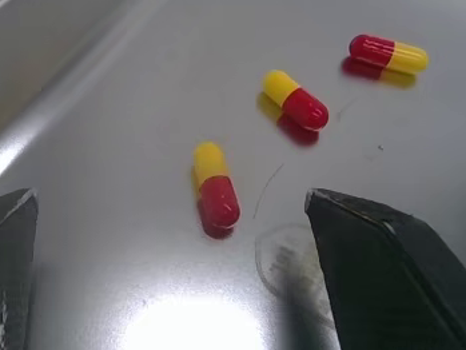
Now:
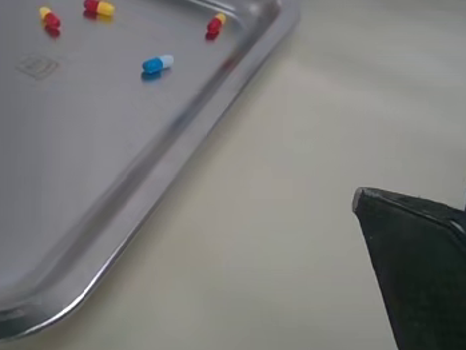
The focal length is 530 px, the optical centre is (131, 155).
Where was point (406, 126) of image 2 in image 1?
out of view
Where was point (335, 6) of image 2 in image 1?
out of view
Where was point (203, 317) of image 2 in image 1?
out of view
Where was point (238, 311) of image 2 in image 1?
out of view
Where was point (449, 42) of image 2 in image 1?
out of view
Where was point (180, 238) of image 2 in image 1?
out of view
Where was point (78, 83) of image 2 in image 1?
hidden
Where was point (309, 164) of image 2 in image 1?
out of view
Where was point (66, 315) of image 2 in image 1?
out of view
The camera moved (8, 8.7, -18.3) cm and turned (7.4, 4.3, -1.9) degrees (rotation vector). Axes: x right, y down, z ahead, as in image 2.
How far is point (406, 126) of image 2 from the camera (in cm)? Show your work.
Same point in image 1: out of view, so can't triangulate
Depth by eye ≈ 29.4 cm
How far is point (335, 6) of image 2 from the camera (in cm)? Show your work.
Same point in image 1: out of view, so can't triangulate
Depth by eye ≈ 37.8 cm
